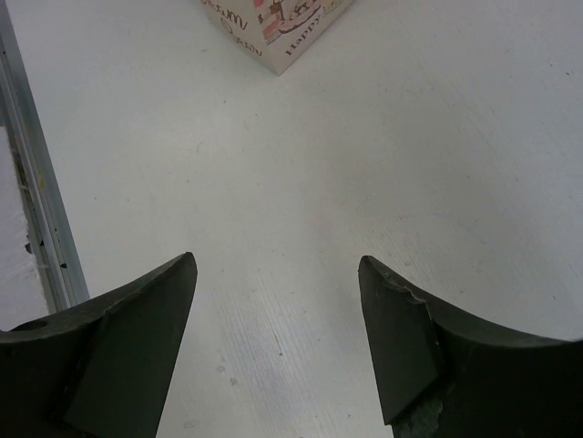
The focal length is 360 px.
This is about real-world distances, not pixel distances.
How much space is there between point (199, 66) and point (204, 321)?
10.30 inches

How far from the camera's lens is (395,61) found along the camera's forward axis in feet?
1.108

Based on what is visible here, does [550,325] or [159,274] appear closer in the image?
[159,274]

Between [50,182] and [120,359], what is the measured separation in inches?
14.96

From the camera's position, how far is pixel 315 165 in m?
0.332

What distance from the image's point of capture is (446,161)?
0.311m

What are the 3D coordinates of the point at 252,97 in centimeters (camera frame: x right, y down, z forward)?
(-3.9, -12.8, 35.7)

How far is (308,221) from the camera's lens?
12.72 inches

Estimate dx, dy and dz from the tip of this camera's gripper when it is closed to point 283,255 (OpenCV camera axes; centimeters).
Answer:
(-0.1, 1.2, 17.2)

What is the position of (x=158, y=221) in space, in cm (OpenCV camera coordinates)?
(-13.1, -0.3, 35.0)

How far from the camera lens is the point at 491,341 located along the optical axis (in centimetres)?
6.3

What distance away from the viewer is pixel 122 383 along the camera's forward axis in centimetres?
8.6

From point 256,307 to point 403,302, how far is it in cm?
23.6

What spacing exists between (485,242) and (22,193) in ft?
1.523

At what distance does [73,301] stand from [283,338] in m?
0.219

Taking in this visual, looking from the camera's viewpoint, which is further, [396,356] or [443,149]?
[443,149]

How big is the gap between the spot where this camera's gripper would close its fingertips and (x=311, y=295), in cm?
16.8

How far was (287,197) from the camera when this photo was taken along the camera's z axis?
0.331m

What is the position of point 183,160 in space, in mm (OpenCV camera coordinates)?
(-109, -64, 358)

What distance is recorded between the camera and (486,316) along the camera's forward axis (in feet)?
0.928

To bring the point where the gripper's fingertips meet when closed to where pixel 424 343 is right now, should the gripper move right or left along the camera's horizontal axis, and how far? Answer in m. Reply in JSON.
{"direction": "right", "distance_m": 0.035}

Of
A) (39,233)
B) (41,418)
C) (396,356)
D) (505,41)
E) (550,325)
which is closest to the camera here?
(41,418)

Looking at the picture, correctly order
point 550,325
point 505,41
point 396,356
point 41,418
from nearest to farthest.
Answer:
point 41,418, point 396,356, point 550,325, point 505,41

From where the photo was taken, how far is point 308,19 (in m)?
0.322

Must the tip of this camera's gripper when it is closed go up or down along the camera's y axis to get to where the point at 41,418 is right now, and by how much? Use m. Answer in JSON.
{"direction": "down", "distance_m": 0.018}

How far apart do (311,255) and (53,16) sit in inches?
16.79

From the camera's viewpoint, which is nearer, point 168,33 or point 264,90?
point 264,90
